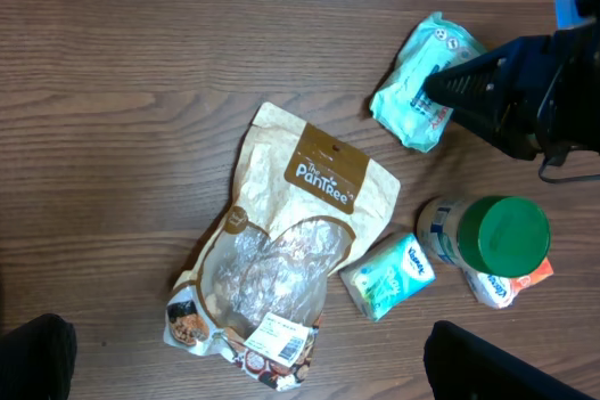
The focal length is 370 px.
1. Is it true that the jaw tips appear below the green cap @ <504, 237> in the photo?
yes
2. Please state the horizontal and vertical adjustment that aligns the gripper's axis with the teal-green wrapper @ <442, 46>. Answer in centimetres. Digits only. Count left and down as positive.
-17.9, -5.6
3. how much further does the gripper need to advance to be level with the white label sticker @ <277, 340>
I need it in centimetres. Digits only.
15.5
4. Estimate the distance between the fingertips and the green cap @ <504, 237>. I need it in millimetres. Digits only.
280
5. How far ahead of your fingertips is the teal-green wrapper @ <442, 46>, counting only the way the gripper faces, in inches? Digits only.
11.7
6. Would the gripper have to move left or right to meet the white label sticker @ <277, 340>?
right
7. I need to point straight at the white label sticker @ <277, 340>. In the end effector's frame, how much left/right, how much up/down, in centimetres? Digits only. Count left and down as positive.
-2.5, 16.2
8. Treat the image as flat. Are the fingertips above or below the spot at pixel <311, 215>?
below
